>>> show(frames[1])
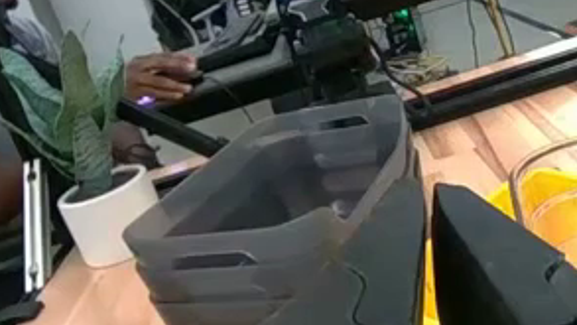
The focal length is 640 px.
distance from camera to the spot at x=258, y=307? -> 14.7 inches
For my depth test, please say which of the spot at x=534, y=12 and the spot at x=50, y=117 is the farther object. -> the spot at x=534, y=12
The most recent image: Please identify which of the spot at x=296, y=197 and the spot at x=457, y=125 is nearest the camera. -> the spot at x=296, y=197
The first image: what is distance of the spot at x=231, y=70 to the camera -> 44.1 inches
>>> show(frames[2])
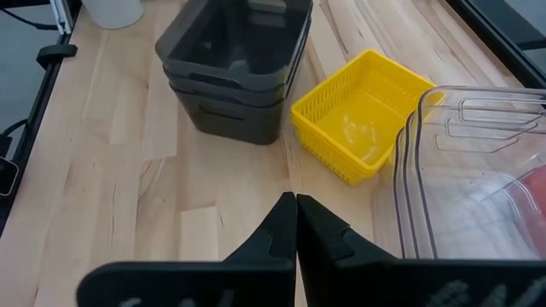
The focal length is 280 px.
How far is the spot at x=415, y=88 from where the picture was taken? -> 13.5 inches
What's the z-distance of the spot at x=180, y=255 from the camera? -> 11.5 inches
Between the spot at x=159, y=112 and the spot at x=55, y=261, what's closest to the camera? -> the spot at x=55, y=261
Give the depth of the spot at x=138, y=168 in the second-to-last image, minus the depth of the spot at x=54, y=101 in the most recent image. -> 13.8 inches
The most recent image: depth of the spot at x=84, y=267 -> 11.2 inches
